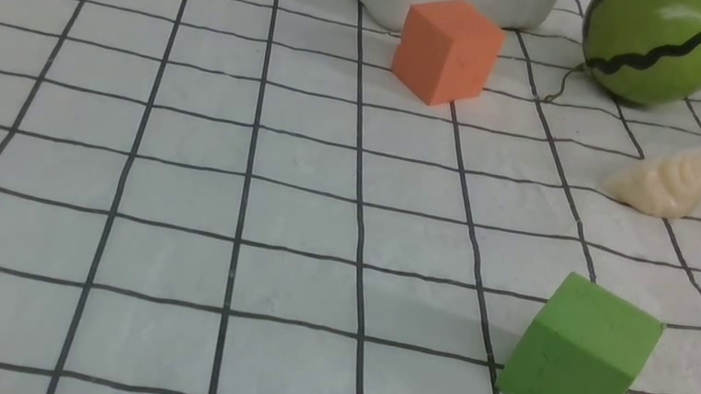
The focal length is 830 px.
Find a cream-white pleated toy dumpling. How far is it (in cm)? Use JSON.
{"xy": [665, 183], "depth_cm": 38.1}
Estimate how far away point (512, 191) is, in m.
0.379
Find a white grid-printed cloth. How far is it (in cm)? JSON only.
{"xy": [109, 280], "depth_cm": 29.0}
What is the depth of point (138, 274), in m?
0.295
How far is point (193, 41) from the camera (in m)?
0.418
